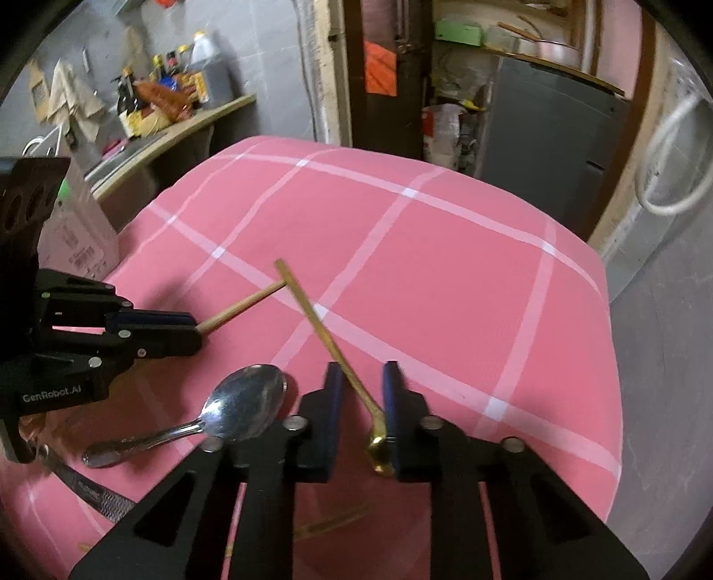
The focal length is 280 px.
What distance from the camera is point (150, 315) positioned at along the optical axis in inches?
4.82

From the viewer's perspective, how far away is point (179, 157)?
0.596 metres

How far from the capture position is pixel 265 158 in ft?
0.775

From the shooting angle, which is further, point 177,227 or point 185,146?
point 185,146

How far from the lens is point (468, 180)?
0.186 metres

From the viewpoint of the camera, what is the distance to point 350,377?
12.0 centimetres

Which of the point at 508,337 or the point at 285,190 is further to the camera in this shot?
the point at 285,190

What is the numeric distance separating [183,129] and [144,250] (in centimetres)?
45.3

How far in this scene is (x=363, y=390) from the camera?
0.117m

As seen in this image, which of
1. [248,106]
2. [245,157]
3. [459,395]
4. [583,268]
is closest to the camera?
[459,395]

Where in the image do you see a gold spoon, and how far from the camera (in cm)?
[325,330], 13.6 cm

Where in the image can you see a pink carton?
(75, 227)

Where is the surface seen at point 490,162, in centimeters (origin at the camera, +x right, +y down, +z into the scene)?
(44.1, -46.3, 75.3)

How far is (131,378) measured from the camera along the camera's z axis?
5.10 inches

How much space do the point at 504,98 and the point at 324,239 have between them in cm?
81.9

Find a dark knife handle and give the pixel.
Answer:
(89, 490)

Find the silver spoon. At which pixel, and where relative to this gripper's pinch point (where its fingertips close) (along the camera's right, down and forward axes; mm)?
[240, 410], offset (-51, 10, -27)

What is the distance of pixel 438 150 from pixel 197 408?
4.964 feet

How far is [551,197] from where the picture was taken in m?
0.735

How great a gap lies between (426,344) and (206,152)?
0.804 metres

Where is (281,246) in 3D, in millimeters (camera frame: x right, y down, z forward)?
(-50, -36, 172)
